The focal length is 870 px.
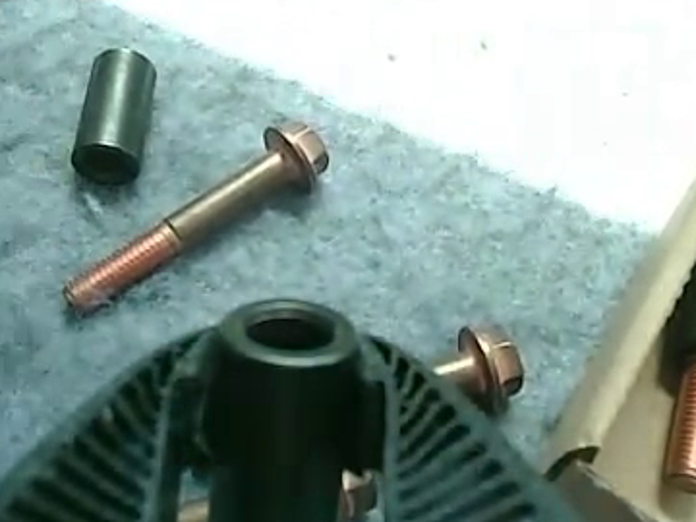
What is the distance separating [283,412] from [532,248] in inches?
5.27

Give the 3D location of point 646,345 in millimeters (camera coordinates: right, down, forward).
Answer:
(54, 15, 161)

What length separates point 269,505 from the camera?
12.0 centimetres

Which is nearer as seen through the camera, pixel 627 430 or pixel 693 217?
pixel 693 217

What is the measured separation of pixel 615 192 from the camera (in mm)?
246

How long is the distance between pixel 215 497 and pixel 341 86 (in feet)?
0.519

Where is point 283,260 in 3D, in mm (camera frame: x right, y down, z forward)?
(-17, 0, 223)

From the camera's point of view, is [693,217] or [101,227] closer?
[693,217]

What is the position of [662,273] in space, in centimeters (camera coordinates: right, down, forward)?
(6.1, 0.2, 17.1)

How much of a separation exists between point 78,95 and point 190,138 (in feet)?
0.116

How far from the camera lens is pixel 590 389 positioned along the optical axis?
173 mm

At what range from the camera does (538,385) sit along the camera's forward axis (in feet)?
0.698

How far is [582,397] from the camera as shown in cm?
18.1

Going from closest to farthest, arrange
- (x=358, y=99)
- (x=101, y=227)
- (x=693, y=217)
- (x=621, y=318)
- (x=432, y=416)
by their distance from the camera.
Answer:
1. (x=432, y=416)
2. (x=693, y=217)
3. (x=621, y=318)
4. (x=101, y=227)
5. (x=358, y=99)

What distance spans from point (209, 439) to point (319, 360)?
0.020m

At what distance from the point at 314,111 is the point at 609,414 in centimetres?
13.1

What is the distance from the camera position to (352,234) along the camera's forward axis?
0.229m

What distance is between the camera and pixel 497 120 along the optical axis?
0.837ft

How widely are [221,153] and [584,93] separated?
0.113 m

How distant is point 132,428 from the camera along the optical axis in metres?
0.104

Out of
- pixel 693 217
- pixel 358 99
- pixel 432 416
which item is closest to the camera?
pixel 432 416

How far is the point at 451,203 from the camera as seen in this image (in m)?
0.238

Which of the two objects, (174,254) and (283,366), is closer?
(283,366)
